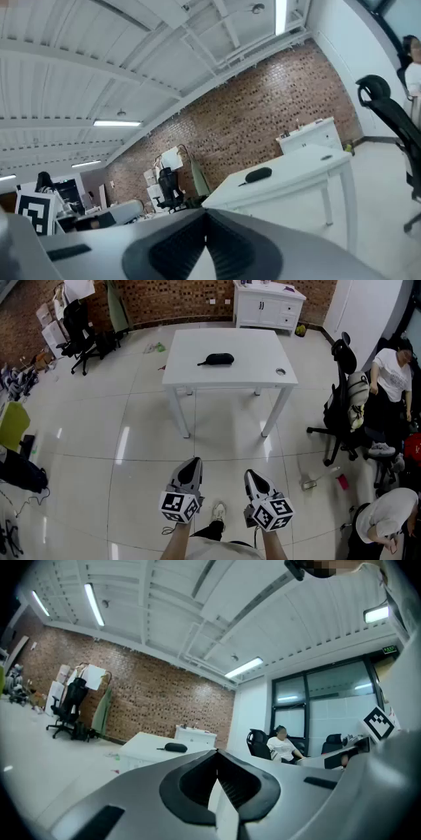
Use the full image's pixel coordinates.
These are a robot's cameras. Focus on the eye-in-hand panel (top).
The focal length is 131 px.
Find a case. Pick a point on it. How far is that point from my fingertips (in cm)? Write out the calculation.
Where the fingertips would meet: at (196, 207), depth ≈ 10.7 cm
Case: at (256, 175), depth ≈ 72.9 cm
Ahead = object depth - fingertip depth = 72.9 - 10.7 = 62.2 cm
Right of the fingertips ≈ 31.1 cm
Down from the fingertips ≈ 11.9 cm
Distance = sqrt(ahead^2 + right^2 + down^2) = sqrt(62.2^2 + 31.1^2 + 11.9^2) = 70.6 cm
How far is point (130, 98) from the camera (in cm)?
264.3
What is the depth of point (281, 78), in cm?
222.7
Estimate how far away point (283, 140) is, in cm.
192.9
